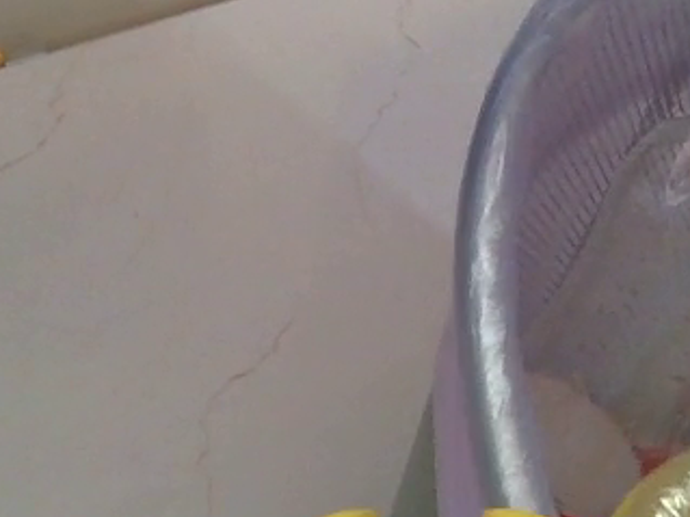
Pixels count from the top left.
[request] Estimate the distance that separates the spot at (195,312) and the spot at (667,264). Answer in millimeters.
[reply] 263 mm
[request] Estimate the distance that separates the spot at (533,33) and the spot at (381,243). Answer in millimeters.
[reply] 312 mm
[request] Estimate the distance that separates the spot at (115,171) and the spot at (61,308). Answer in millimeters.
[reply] 84 mm
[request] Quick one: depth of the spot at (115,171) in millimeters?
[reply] 462 mm
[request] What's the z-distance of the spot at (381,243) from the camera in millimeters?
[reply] 459 mm
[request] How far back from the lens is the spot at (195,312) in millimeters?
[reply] 424 mm
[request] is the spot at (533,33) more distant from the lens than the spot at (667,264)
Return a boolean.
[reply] False
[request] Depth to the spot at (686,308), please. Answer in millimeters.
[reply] 209 mm
